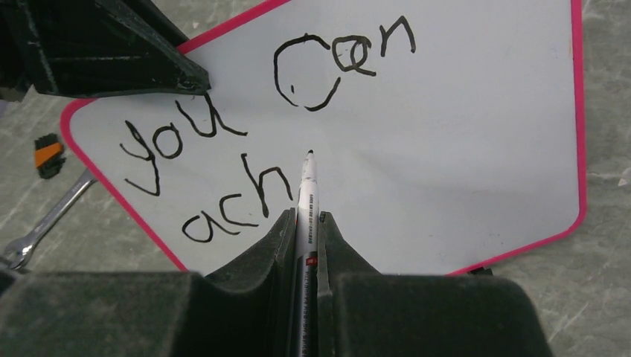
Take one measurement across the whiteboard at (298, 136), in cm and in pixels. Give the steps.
Actual span: about 37.8 cm
Opposite edges: (64, 136), (583, 136)
Span in the image = 583 - 64 = 519 px
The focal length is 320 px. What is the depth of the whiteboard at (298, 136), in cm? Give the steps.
Distance = focal length * actual span / span in the image = 320 * 37.8 / 519 = 23.3 cm
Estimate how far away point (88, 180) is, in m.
0.480
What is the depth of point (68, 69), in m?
0.171
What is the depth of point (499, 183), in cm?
26.6
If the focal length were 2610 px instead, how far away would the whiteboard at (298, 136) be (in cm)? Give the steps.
Distance = focal length * actual span / span in the image = 2610 * 37.8 / 519 = 190.1 cm
